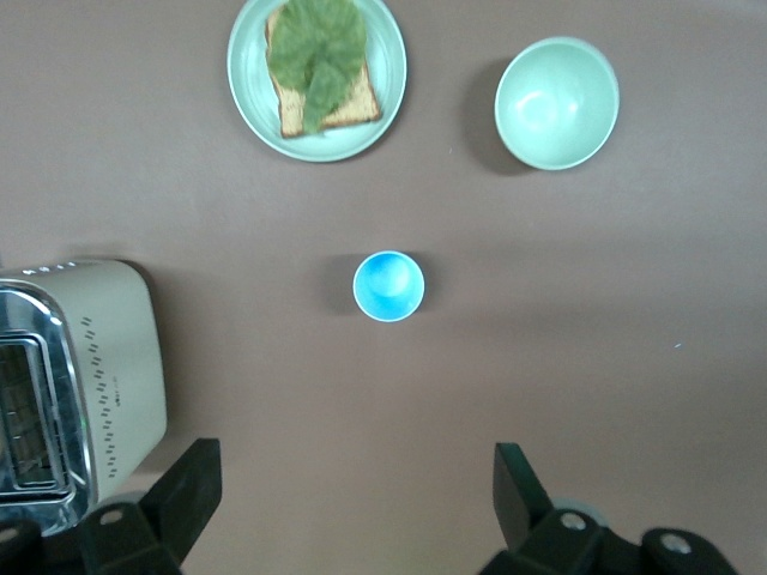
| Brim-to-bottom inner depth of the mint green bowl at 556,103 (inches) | 1.4 |
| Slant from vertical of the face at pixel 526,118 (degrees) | 83 |
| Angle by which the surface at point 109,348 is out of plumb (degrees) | 1 |
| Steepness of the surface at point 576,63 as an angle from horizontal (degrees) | 48 |
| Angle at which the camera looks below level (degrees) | 80 |
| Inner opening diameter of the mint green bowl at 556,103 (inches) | 5.0 |
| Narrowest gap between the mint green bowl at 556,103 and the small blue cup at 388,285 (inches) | 6.6 |
